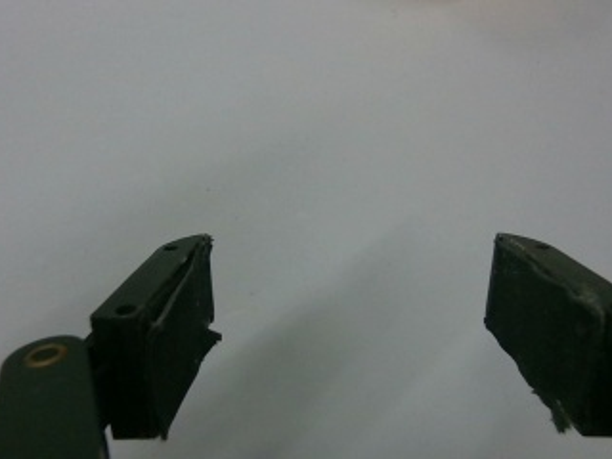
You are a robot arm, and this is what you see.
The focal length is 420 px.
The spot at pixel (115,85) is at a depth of 19.1 centimeters.
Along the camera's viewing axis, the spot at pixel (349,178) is 17.6 centimeters out.
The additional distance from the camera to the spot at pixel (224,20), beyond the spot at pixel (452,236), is 5.0 centimeters.
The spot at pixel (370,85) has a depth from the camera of 20.2 centimeters.
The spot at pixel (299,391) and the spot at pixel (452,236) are 8.5 centimeters apart.
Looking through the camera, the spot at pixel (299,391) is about 13.7 centimeters away.
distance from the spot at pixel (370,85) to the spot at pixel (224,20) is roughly 8.4 centimeters
